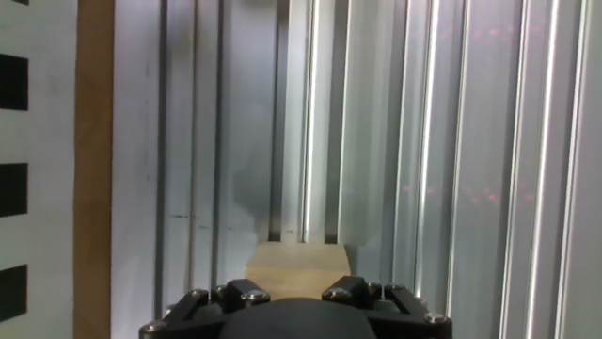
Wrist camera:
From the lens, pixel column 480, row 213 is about 295 mm away.
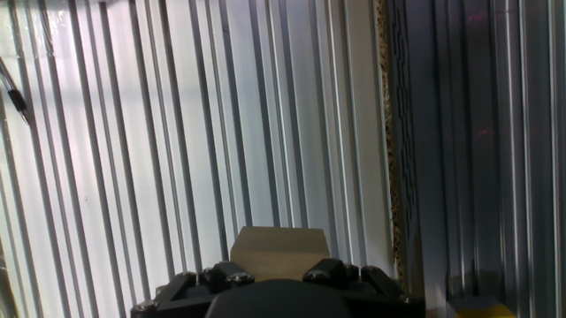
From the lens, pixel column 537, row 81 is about 552 mm away.
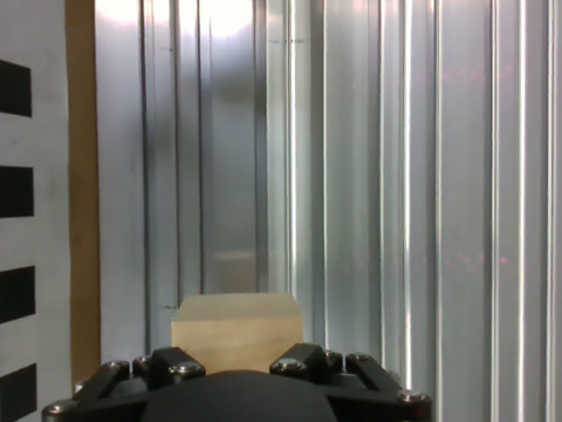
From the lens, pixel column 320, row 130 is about 372 mm away.
